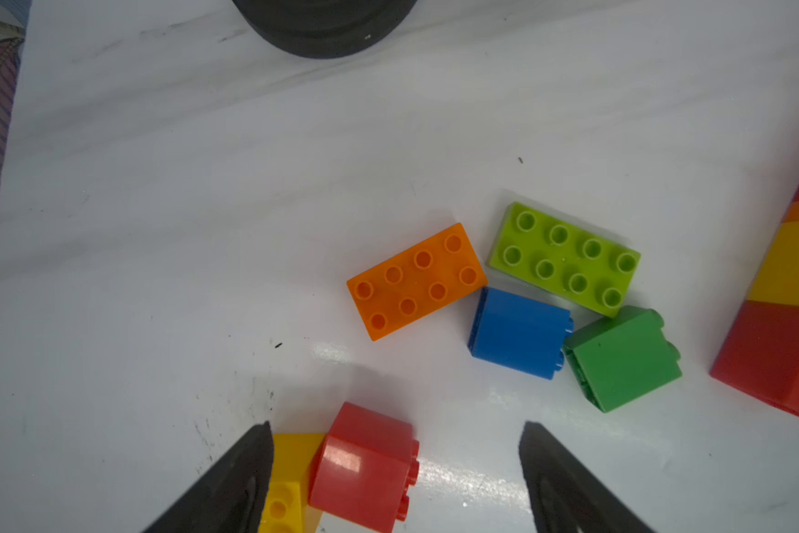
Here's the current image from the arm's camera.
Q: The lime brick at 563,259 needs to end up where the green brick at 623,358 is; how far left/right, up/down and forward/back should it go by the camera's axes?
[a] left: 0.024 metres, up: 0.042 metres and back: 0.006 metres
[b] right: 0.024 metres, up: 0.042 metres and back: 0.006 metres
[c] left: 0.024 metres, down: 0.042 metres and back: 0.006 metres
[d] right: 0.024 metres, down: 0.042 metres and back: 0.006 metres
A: d
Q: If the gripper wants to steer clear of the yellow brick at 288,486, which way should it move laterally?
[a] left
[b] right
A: b
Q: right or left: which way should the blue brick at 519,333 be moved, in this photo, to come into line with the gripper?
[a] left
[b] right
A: a
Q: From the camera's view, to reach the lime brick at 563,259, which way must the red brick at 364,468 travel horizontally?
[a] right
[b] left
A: a
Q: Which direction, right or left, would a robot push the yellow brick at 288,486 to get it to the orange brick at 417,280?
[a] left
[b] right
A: b
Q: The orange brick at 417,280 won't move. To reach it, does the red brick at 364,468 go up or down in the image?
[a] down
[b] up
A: b
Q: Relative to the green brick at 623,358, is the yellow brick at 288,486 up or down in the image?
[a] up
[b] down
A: b
